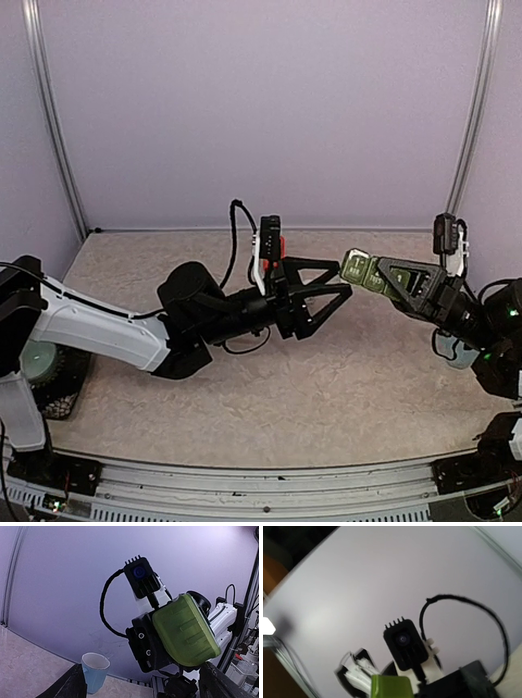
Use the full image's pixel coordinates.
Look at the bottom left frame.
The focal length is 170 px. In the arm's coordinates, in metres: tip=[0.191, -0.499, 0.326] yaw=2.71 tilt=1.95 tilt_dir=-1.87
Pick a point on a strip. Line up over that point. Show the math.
Strip: at (186, 630)
Spot straight below the gripper: (142, 672)
Offset right in the image: about 0.013 m
Offset up in the image: about -0.009 m (measured parallel to the ground, though from here the point appears above the landing spot)
Image right, in the arm's axes = (cos(yaw), sin(yaw)) = (cos(2.71), sin(2.71)) = (-0.908, 0.418)
Image up, in the arm's axes = (-sin(yaw), cos(yaw)) = (-0.418, -0.908)
Move = offset right * image right + offset up * image up = 0.013 * (-0.908, 0.418) + (-0.009) * (-0.418, -0.908) = (-0.008, 0.014) m
Goal = tip + move = (0.191, -0.499) + (-0.008, 0.014) = (0.183, -0.485) m
Length of the move = sqrt((-0.008)^2 + 0.014^2) = 0.016 m
Lined up before moving (within 0.02 m)? 0.016 < 0.02, so yes
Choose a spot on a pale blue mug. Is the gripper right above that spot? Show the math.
Pale blue mug: at (94, 670)
Spot straight below the gripper: (142, 672)
Offset right in the image: about -0.067 m
Offset up in the image: about 0.289 m
Image right, in the arm's axes = (cos(yaw), sin(yaw)) = (cos(2.71), sin(2.71)) = (-0.908, 0.418)
Image up, in the arm's axes = (-sin(yaw), cos(yaw)) = (-0.418, -0.908)
Move = offset right * image right + offset up * image up = -0.067 * (-0.908, 0.418) + 0.289 * (-0.418, -0.908) = (-0.060, -0.290) m
Goal = tip + move = (0.191, -0.499) + (-0.060, -0.290) = (0.131, -0.789) m
Length of the move = sqrt((-0.060)^2 + (-0.290)^2) = 0.296 m
Lined up (within 0.02 m)? 0.296 >= 0.02, so no
